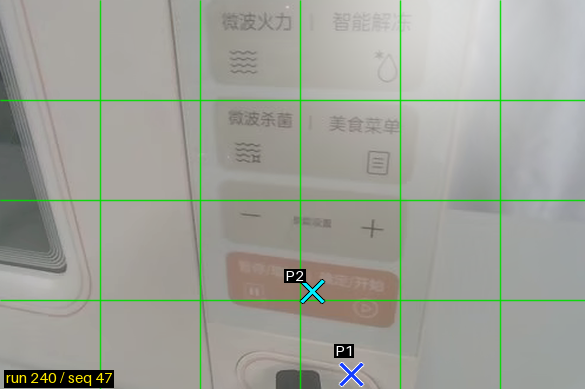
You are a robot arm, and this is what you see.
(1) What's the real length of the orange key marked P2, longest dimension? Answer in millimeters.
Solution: about 60mm
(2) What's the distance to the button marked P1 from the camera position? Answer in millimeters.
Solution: about 174mm
